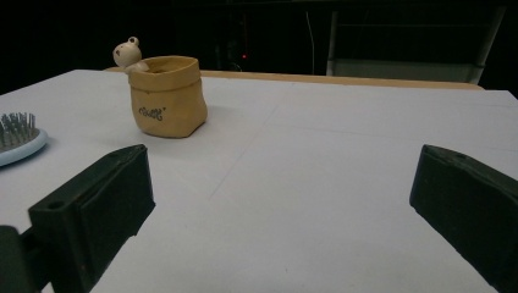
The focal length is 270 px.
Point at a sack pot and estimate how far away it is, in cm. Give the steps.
Pixel: (166, 99)
Edges: (132, 102), (202, 92)
Size in pixels = sqrt((202 - 132)^2 + (102 - 92)^2) = 71 px
Actual size: about 7.7 cm
Depth = focal length * actual size / size in pixels = 270 * 7.7 / 71 = 29.3 cm
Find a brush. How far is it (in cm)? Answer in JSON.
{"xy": [17, 139], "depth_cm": 28.1}
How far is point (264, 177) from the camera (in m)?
0.23
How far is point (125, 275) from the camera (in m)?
0.16
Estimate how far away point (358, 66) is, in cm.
162.8
